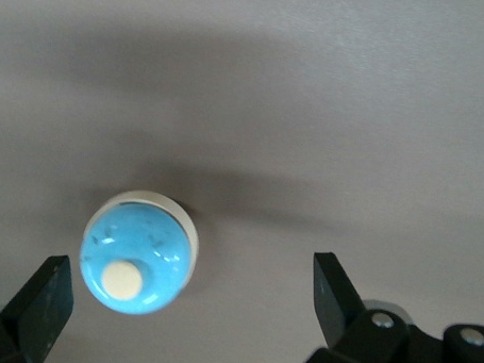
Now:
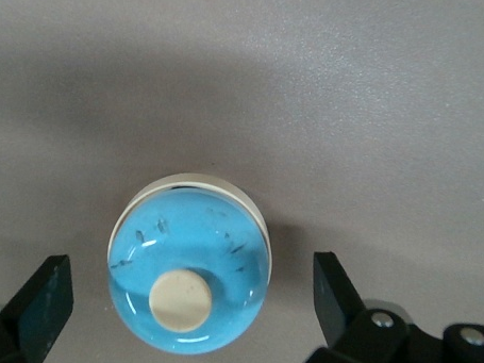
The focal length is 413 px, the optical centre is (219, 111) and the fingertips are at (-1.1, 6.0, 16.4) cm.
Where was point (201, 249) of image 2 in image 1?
[134, 246]
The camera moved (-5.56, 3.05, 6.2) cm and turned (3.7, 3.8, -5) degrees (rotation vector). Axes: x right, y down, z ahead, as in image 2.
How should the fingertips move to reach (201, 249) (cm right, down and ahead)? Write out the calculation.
In image 1: (134, 246)
Lens distortion: small
Without the rotation = (134, 246) rotated by (-3.7, -3.8, 5) degrees = (89, 269)
Shift in x = 89 - 201 = -112 px
Pixels from centre = 89 - 219 = -130 px
Depth = (focal length · move right - pixels from centre · move ahead) / shift = (413 · (-5.56) - (-130) · 6.2) / (-112) = (-2296.28 - (-806)) / (-112) = -1490.28 / (-112) = 13.3 cm
Right of the camera = (x - centre x) · depth / focal length = (201 - 219) · 13.3 / 413 = -0.6 cm
Down from the camera = (y - centre y) · depth / focal length = (249 - 111) · 13.3 / 413 = 4.4 cm
From the fingertips = (right, down, depth) - fingertips = (-0.6, 4.4, 13.3) - (-1.1, 6.0, 16.4) = (0.5, -1.6, -3.1) cm
Would the fingertips close on that exact spot? no
